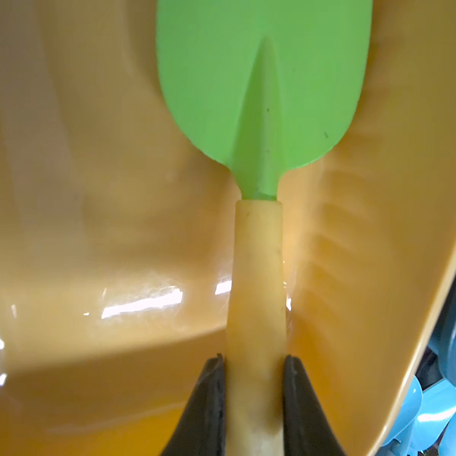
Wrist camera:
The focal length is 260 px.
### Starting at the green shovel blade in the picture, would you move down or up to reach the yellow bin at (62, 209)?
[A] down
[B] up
A

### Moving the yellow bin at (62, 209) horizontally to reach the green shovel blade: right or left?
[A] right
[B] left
A

